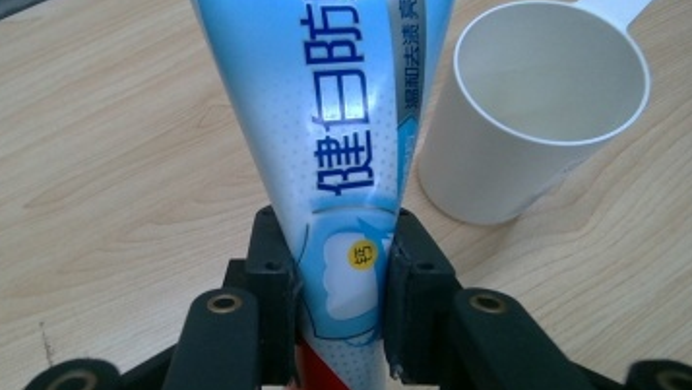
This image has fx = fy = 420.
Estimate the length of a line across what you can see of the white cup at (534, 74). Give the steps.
Actual size ≈ 7.6 cm
Opposite edges: (485, 13), (597, 152)
Size in the image = √((597 - 485)² + (152 - 13)²) = 179 px
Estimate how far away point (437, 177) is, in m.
0.230
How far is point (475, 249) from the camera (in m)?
0.244
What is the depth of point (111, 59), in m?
0.322
